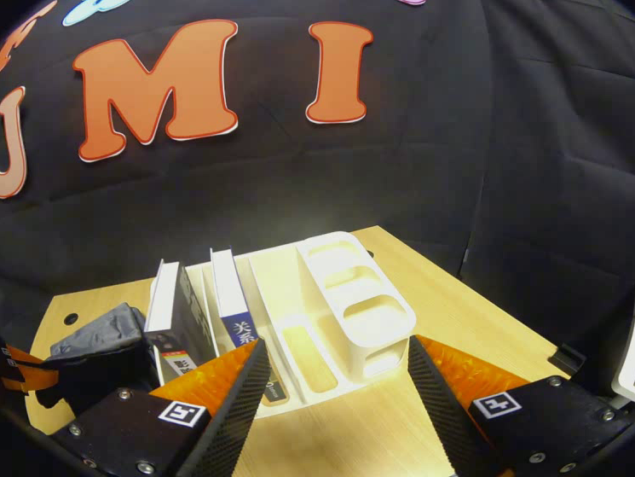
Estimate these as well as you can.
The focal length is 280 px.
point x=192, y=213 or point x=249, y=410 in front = point x=249, y=410
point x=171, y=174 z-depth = 0.534 m
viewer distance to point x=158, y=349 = 0.227 m
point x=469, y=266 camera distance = 1.002 m
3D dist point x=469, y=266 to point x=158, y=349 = 1.107 m
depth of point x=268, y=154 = 0.603 m
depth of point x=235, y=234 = 0.701 m
